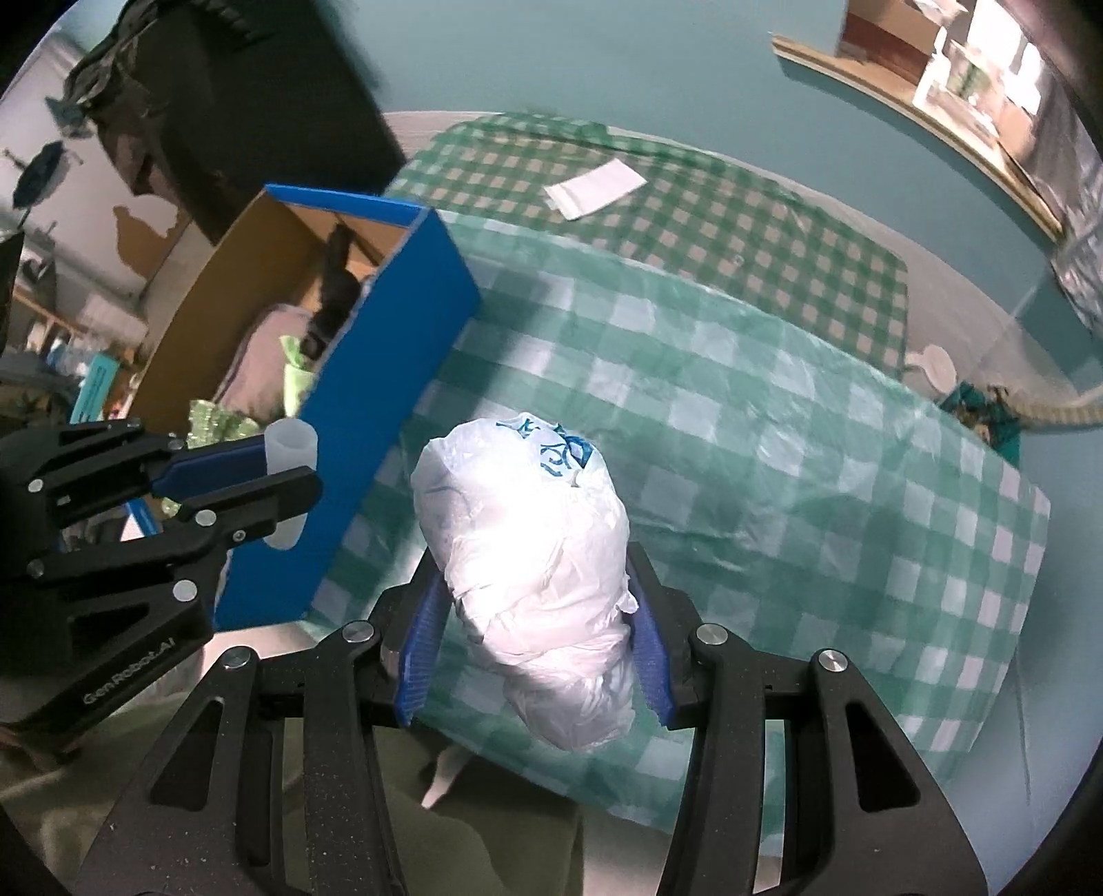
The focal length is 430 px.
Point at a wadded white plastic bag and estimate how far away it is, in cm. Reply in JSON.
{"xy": [531, 551], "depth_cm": 8.3}
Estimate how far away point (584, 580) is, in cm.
8.3
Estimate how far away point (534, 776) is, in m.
0.230
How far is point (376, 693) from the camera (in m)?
0.063
